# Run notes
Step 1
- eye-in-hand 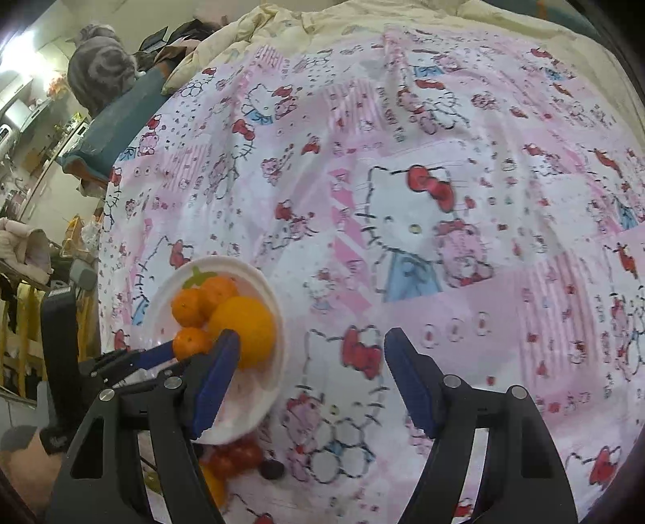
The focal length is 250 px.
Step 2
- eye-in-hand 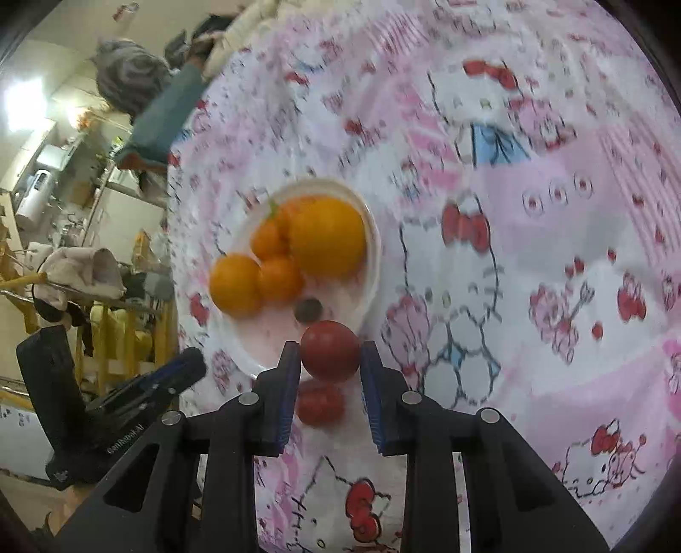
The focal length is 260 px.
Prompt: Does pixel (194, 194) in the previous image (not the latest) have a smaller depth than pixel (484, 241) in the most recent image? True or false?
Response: false

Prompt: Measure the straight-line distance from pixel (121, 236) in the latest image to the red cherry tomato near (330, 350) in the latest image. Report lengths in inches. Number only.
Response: 104.8

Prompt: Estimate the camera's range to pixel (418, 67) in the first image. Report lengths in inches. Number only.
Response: 11.3

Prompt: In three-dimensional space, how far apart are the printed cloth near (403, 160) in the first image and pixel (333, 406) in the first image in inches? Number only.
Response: 9.2

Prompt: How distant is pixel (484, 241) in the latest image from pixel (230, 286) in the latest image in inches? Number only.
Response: 8.3

